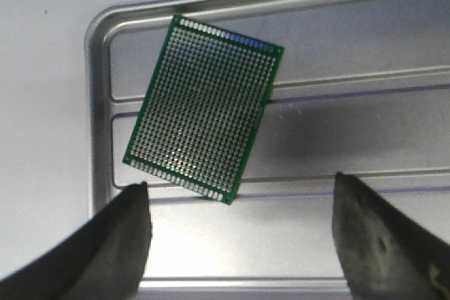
Prompt: What would you say the width of the perforated green board is?
(A) 2.3 inches
(B) 3.3 inches
(C) 4.7 inches
(D) 1.6 inches
Response: (A) 2.3 inches

Prompt: distance from camera to the perforated green board?
(A) 7.4 inches
(B) 14.9 inches
Response: (A) 7.4 inches

Prompt: Measure the perforated green board seen at x=203, y=115 to the tray seen at x=378, y=26, straight line.
(A) 3.5 inches
(B) 6.4 inches
Response: (A) 3.5 inches

